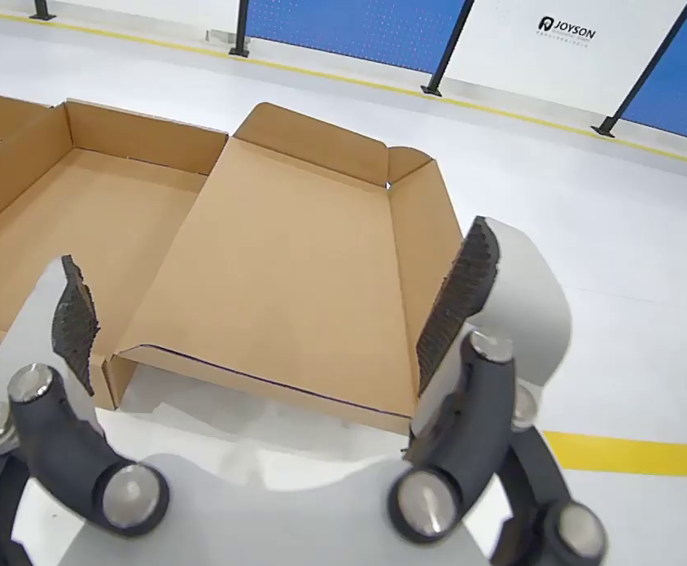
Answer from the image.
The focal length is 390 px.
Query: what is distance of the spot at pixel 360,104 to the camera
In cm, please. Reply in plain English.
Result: The depth of the spot at pixel 360,104 is 206.2cm.
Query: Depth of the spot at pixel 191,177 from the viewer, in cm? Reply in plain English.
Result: The range from the camera to the spot at pixel 191,177 is 46.5cm.
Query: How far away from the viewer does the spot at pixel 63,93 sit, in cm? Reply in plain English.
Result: The spot at pixel 63,93 appears at a camera distance of 145.9cm.
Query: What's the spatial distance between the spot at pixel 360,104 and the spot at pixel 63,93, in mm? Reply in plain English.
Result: The segment joining the spot at pixel 360,104 and the spot at pixel 63,93 has a length of 1454mm.
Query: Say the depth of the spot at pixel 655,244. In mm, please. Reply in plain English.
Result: From the viewpoint of this photo, the spot at pixel 655,244 is 1775mm away.
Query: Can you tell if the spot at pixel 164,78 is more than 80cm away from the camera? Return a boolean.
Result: true
